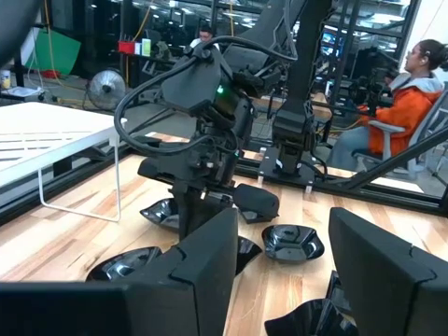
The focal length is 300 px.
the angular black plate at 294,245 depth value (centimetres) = 42
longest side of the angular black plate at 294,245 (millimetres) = 84
